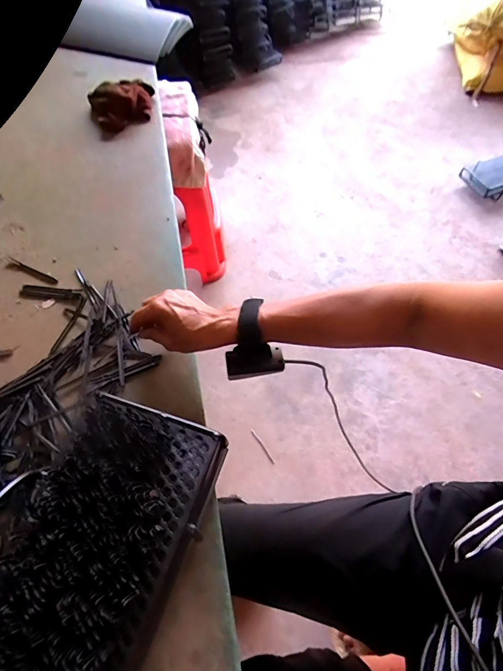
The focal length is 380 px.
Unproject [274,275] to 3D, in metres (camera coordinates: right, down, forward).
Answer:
(0.077, -0.199, 1.253)

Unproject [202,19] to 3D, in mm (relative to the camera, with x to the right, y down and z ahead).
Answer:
(-186, -1197, 1441)

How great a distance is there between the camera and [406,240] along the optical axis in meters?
1.315

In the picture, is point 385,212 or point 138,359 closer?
point 138,359

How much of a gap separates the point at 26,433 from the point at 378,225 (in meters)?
1.257

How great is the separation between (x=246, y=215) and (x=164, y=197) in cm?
79.8

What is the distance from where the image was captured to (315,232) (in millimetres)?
1351

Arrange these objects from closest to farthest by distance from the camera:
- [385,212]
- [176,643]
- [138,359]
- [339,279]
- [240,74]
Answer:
[176,643] → [138,359] → [339,279] → [385,212] → [240,74]

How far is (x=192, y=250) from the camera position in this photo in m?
1.166

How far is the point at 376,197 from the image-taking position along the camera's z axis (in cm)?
142.4

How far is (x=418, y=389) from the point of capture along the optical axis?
3.717ft

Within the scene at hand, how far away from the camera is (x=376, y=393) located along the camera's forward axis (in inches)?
42.72

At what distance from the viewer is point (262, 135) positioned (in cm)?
159.9

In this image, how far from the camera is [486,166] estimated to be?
138.9 centimetres

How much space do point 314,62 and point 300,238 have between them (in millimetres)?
972

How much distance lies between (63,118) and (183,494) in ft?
2.499

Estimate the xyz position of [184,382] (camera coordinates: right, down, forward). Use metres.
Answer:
(-0.086, 0.060, 0.490)

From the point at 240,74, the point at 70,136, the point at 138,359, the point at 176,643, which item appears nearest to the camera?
the point at 176,643

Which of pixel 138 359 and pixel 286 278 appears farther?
pixel 286 278

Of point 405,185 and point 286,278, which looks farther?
point 405,185

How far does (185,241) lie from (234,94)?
930mm

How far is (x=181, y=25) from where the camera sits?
0.872 meters

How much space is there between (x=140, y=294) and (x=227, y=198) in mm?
1017
